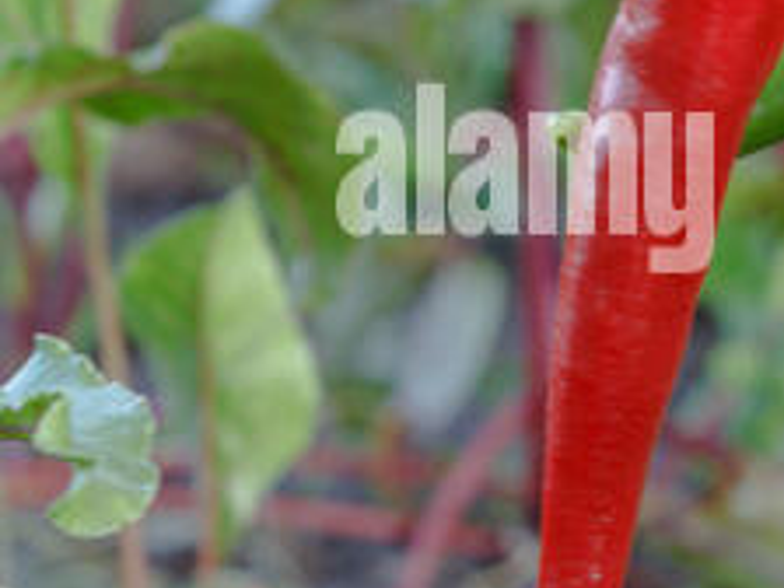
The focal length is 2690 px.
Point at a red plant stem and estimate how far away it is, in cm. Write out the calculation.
Location: (533, 243)
Endpoints: (530, 22), (537, 509)
Size in pixels = √((537 − 530)² + (509 − 22)²) = 487 px
Actual size ≈ 13.4 cm
Distance = focal length × actual size ÷ size in pixels = 2690 × 13.4 ÷ 487 = 74.0 cm
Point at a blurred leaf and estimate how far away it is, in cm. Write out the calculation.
Location: (225, 348)
Endpoints: (187, 215), (267, 491)
Size in pixels = √((267 − 187)² + (491 − 215)²) = 287 px
Actual size ≈ 6.5 cm
Distance = focal length × actual size ÷ size in pixels = 2690 × 6.5 ÷ 287 = 60.9 cm
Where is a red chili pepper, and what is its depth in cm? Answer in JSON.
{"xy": [610, 278], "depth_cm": 41.1}
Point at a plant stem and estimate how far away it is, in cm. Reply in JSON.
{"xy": [120, 372], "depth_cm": 56.7}
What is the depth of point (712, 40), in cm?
39.8
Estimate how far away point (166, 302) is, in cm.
61.1
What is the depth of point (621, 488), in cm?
41.9
